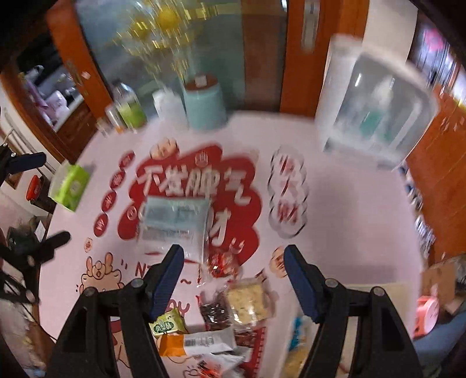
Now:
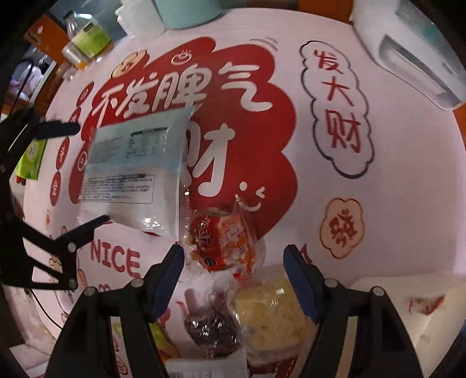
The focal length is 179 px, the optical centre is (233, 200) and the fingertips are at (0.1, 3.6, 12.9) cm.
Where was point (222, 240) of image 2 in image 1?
[223, 262]
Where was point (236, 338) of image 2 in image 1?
[228, 317]
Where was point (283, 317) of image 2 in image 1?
[254, 303]
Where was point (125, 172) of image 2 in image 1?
[174, 228]
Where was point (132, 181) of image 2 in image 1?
[180, 233]
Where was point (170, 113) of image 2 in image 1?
[198, 200]
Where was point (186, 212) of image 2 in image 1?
[206, 252]
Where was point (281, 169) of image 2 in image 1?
[252, 233]
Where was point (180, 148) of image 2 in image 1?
[204, 221]
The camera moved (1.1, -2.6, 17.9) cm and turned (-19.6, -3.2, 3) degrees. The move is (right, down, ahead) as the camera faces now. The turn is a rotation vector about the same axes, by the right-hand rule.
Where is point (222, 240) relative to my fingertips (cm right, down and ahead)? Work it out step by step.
Match in image 1: (223, 262)
Lens distortion: too large to triangulate
Depth ≈ 12.4 cm
Right of the camera = (x - centre x) × depth / focal length = (222 - 233) × 12.4 / 179 = -0.8 cm
Down from the camera = (y - centre y) × depth / focal length = (240 - 200) × 12.4 / 179 = 2.8 cm
Offset = (right, down, depth) - fingertips = (-0.8, 2.8, 12.4) - (0.1, 3.6, 12.9) = (-0.9, -0.8, -0.5) cm
Would the fingertips close on that exact spot? yes
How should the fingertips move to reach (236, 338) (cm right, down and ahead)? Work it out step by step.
Match in image 1: (228, 317)
Lens distortion: large, but it mostly cancels out here
With the camera's turn undone = (228, 317) rotated by (19.6, 3.2, -3) degrees = (242, 243)
Disparity in y = 243 - 338 = -95 px
Pixels from centre = 243 - 200 = 43 px
Depth = (focal length × move down - pixels from centre × move ahead) / disparity = (179 × (-2.6) - 43 × 17.9) / (-95) = (-465.4 - 769.7) / (-95) = -1235.1 / (-95) = 13.0 cm
Right of the camera ≈ 0.3 cm
Down from the camera ≈ 12.9 cm
Offset = (right, down, depth) - fingertips = (0.3, 12.9, 13.0) - (0.1, 3.6, 12.9) = (0.2, 9.3, 0.1) cm
Would the fingertips close on that exact spot? no
